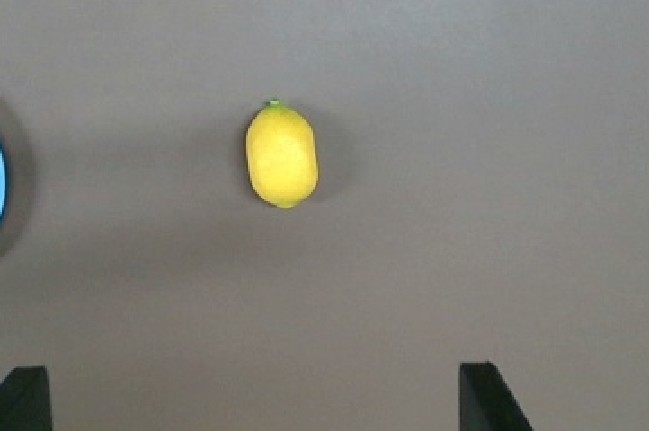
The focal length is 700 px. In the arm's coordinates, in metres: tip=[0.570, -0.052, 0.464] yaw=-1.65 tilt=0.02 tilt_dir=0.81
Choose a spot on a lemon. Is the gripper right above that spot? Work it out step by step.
Lemon: pixel (283, 155)
Spot straight below the gripper: (293, 142)
Error right in the picture ≈ -0.009 m
Error up in the picture ≈ -0.011 m
Picture right, in the arm's axes = (cos(yaw), sin(yaw)) = (cos(-1.65), sin(-1.65)) = (-0.079, -0.997)
Picture up, in the arm's axes = (-sin(yaw), cos(yaw)) = (0.997, -0.079)
Move = error right · picture right + error up · picture up = -0.009 · (-0.079, -0.997) + (-0.011) · (0.997, -0.079) = (-0.010, 0.010) m
Goal = tip + move = (0.570, -0.052) + (-0.010, 0.010) = (0.560, -0.042) m
Distance to move = √((-0.010)² + 0.010²) = 0.014 m
Lined up (within 0.02 m)? 0.014 < 0.02, so yes
